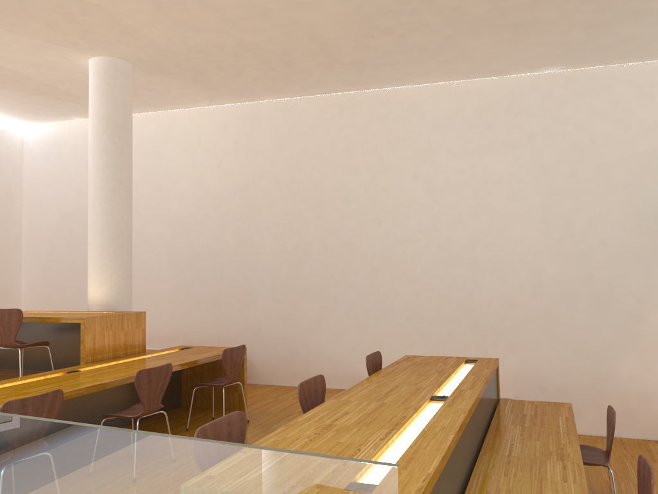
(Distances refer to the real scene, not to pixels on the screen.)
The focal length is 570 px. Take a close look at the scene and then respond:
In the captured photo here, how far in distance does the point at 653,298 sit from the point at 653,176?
1.17 meters

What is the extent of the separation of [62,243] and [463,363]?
243 inches

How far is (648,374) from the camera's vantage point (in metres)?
5.43

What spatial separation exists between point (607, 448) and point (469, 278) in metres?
2.56

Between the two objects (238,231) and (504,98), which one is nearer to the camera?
(504,98)

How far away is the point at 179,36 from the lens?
17.5ft

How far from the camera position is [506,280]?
5.93 meters

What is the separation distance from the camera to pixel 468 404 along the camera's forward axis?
9.70ft

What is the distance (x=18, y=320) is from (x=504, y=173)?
4.77 m

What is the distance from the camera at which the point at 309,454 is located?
1.62m

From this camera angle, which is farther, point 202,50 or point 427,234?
point 427,234

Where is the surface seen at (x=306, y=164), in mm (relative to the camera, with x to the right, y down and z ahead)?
(-272, -978, 6800)

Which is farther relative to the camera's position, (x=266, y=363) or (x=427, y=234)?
(x=266, y=363)

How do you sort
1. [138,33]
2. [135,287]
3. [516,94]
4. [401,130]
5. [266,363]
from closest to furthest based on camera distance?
1. [138,33]
2. [516,94]
3. [401,130]
4. [266,363]
5. [135,287]

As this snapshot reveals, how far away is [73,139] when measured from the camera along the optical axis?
26.6 ft

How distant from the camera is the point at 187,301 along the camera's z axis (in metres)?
7.31

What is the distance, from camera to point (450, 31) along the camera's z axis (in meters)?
5.06

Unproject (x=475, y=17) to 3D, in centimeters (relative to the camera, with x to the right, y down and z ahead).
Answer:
(123, -193, 479)

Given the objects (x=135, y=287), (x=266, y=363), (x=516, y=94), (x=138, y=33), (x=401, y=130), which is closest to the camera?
(x=138, y=33)

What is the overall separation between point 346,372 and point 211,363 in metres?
1.63

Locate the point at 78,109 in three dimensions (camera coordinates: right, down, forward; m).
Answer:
(-3.34, -1.82, 7.58)

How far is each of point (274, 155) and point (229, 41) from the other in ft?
5.85

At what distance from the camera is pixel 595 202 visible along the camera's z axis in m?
5.66
